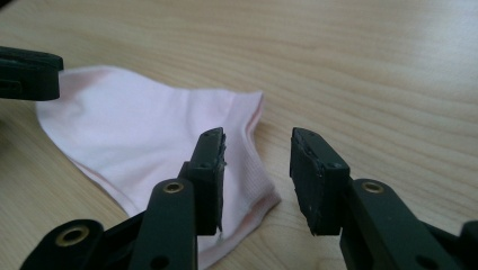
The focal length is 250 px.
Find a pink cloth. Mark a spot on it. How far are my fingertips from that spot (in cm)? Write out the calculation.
Where the fingertips would meet: at (257, 149), depth ≈ 11.2 cm
Pink cloth: at (125, 123), depth ≈ 17.6 cm
Ahead = object depth − fingertip depth = 17.6 − 11.2 = 6.4 cm
Right of the fingertips ≈ -9.0 cm
Down from the fingertips ≈ -1.5 cm
Distance = √(ahead² + right² + down²) = √(6.4² + (-9.0)² + (-1.5)²) = 11.1 cm
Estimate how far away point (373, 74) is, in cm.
15.4
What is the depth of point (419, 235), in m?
0.051
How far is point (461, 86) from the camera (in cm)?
13.7
